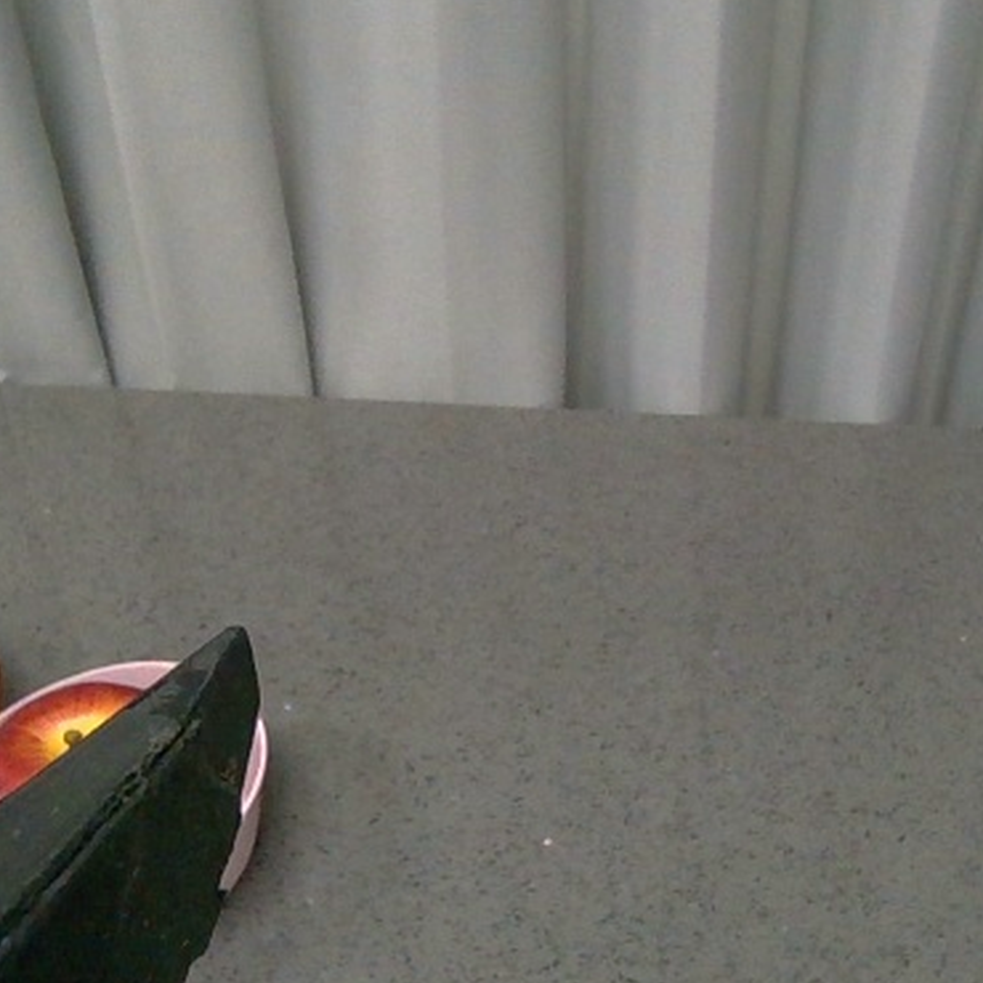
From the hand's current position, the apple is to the left.
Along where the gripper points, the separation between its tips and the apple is 21.1 cm.
